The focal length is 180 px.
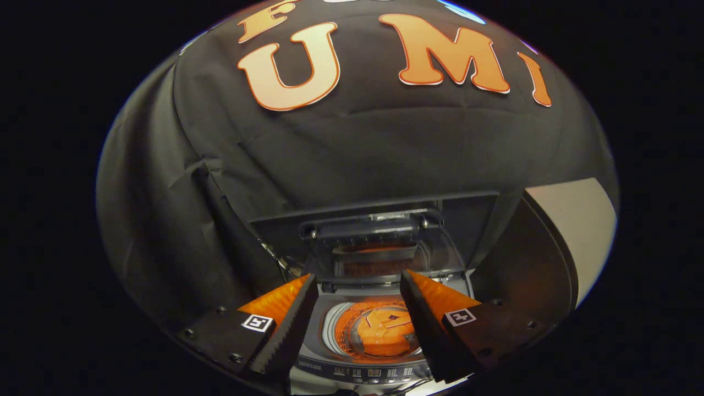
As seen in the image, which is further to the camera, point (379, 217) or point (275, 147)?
point (275, 147)

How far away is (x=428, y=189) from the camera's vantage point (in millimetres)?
576

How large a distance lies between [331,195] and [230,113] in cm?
53.2

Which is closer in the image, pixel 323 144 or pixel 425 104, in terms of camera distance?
pixel 425 104

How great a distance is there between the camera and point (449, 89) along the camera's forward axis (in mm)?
328

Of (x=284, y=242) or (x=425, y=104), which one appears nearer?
(x=284, y=242)

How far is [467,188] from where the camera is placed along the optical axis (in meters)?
0.552

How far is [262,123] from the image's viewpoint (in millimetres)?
458

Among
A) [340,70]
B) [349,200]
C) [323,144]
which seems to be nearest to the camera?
[340,70]

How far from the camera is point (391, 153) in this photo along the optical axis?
19.71 inches

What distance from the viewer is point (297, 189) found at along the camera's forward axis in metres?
0.642

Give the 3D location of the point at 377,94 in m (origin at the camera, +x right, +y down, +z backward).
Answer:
(0.051, -0.313, -0.377)

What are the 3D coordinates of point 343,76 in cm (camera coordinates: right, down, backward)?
(-3.5, -36.9, -34.4)

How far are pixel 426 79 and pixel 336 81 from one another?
234 millimetres

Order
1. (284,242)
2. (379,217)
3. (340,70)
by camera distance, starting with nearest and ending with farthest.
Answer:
(379,217), (284,242), (340,70)

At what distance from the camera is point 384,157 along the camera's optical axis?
51.1cm

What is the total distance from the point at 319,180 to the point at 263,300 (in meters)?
0.541

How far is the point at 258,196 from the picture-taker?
643 millimetres

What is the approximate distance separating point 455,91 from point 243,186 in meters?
0.800

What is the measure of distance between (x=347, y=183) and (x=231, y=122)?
509 mm

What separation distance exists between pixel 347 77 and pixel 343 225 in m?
0.418

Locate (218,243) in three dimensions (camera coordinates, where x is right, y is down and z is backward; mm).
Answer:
(-558, 200, -523)

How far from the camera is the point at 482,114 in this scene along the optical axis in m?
0.356
